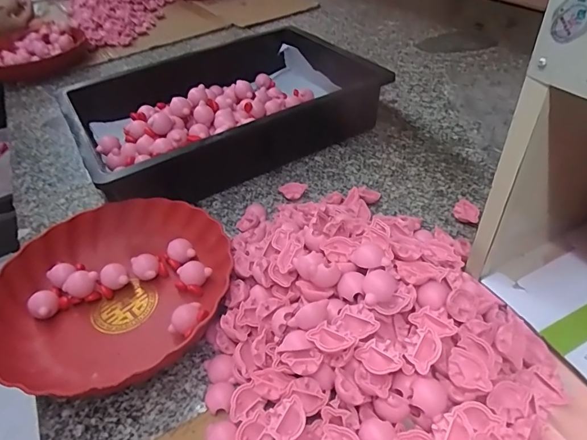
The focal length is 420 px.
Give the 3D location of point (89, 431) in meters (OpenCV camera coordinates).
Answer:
(-0.173, 0.178, 0.356)

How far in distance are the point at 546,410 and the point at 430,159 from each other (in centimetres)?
36.7

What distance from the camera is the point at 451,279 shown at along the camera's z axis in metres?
0.39

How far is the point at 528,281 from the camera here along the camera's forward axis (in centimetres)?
41.3

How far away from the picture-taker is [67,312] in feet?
1.46

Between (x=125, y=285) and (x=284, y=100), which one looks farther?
(x=284, y=100)

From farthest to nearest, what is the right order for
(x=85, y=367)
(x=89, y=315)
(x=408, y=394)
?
1. (x=89, y=315)
2. (x=85, y=367)
3. (x=408, y=394)

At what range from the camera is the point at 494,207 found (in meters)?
0.37

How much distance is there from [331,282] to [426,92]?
51.3 cm

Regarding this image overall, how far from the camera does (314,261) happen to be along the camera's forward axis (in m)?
0.38

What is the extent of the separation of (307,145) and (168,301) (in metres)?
0.30

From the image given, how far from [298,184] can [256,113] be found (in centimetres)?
14.8

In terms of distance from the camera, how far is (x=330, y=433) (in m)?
0.31

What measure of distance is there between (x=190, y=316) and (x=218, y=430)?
11.3cm

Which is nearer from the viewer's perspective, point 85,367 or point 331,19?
point 85,367

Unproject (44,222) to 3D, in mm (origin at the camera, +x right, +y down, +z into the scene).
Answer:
(-330, 3, 557)

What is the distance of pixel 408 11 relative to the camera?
1.01 meters

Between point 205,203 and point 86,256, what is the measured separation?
159mm

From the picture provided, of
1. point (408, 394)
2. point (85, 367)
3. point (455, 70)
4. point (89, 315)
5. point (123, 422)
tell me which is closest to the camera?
point (408, 394)

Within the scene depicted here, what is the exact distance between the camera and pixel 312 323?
0.35m

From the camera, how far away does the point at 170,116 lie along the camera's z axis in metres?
0.58

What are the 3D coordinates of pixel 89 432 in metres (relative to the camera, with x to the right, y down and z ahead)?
(-0.172, 0.179, 0.354)

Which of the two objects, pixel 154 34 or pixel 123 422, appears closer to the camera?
pixel 123 422
